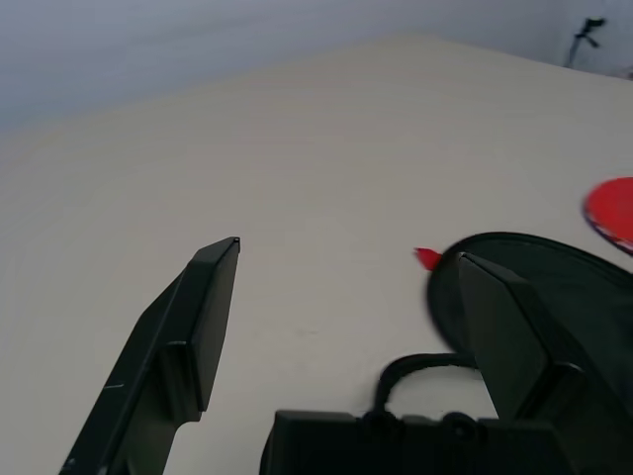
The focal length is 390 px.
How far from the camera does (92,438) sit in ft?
0.194

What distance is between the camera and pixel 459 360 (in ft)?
0.797

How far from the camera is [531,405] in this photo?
0.270 ft

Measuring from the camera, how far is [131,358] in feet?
0.240

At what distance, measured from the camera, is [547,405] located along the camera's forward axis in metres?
0.080

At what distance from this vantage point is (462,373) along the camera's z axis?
0.247 metres

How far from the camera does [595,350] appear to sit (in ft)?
0.820

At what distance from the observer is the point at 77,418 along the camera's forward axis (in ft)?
0.804

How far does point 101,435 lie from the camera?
0.195 feet
